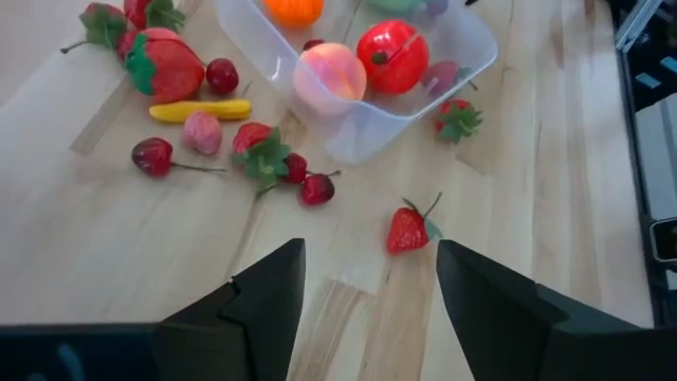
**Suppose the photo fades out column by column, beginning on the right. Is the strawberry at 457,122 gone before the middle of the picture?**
yes

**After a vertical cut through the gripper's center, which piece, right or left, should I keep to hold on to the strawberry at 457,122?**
right

